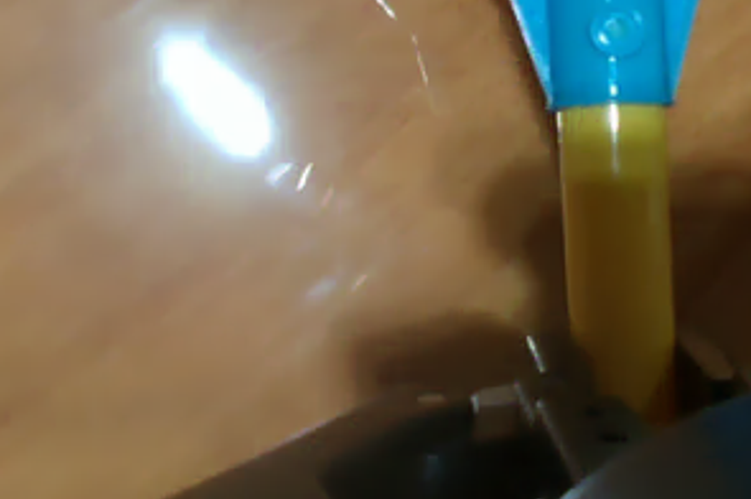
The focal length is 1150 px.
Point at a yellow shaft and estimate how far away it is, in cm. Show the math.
Pixel: (612, 136)
Endpoints: (567, 265), (671, 261)
Span in pixels = √((671 - 567)² + (265 - 261)²) = 104 px
Physical span ≈ 1.5 cm
Distance = focal length × physical span / span in pixels = 1150 × 1.5 / 104 = 16.6 cm
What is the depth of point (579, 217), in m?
0.171
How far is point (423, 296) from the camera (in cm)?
30.9
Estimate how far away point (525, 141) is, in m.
0.311
